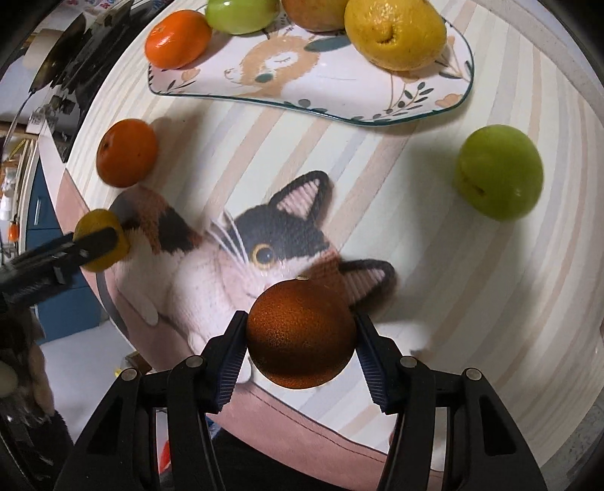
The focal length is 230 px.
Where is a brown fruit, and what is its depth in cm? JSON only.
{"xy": [301, 328], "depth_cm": 9.0}
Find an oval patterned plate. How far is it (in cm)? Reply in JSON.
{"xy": [284, 65], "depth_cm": 12.6}
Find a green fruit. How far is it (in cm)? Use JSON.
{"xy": [485, 154], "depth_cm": 7.7}
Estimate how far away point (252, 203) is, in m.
0.146
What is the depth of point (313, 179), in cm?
13.7
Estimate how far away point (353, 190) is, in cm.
13.2
